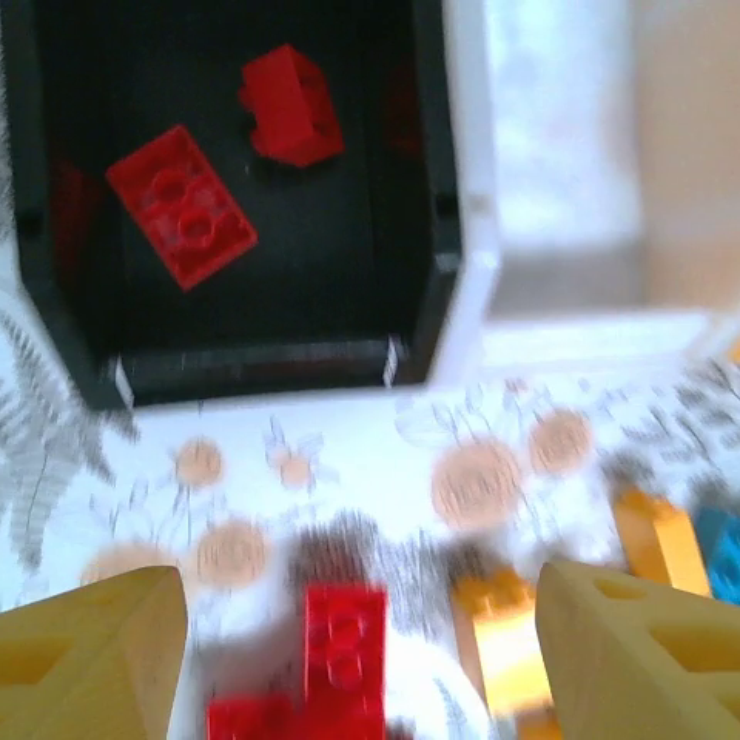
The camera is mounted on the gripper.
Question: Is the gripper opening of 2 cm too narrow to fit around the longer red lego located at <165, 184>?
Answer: yes

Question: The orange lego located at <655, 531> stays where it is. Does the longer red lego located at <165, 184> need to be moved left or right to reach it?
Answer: right

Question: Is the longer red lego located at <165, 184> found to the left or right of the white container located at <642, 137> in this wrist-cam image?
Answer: left

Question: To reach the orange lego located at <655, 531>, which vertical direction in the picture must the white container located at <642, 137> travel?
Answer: down

